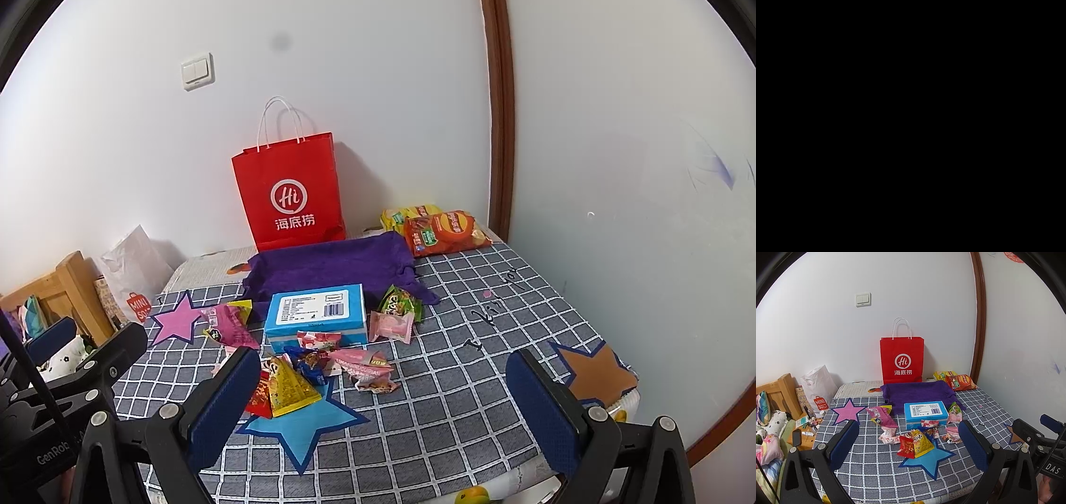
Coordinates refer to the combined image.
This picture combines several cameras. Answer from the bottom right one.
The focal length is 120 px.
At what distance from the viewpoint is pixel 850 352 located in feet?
2.10

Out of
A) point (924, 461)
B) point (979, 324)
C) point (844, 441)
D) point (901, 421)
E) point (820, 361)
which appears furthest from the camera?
point (979, 324)

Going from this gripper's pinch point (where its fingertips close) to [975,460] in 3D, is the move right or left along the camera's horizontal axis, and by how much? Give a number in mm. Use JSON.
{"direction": "right", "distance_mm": 50}

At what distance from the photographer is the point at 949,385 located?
654 mm

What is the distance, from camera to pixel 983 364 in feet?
2.55

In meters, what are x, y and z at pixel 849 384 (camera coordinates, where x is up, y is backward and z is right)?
(0.013, -0.704, -0.387)

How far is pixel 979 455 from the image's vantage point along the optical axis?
0.208 ft

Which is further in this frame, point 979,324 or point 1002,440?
point 979,324

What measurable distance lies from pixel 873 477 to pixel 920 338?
662mm

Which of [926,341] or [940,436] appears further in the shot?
[926,341]

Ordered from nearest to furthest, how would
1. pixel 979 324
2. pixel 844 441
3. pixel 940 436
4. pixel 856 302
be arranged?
pixel 844 441, pixel 940 436, pixel 856 302, pixel 979 324

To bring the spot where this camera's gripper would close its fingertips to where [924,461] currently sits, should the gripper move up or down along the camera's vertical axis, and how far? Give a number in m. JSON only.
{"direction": "down", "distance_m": 0.185}

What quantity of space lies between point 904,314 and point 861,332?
0.878 ft

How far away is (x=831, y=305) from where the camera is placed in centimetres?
47.2

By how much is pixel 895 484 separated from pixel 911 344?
0.58 metres

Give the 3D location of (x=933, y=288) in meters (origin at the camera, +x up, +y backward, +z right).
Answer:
(0.606, -0.542, 0.155)

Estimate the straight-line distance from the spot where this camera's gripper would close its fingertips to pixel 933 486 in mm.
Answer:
250

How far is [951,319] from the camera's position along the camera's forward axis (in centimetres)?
66.1

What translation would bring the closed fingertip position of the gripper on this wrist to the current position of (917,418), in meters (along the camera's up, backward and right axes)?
(-0.076, -0.266, 0.028)

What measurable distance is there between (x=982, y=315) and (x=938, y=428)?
82.8cm

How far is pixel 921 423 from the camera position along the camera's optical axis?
0.40m

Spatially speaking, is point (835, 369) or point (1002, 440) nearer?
point (1002, 440)

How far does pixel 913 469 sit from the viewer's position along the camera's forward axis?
27.6cm

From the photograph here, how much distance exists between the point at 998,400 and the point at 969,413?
383mm

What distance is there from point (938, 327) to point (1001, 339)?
0.43 meters

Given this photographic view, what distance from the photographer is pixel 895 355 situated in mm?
591

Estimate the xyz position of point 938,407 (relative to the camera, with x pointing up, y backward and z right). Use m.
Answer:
(-0.080, -0.440, 0.111)
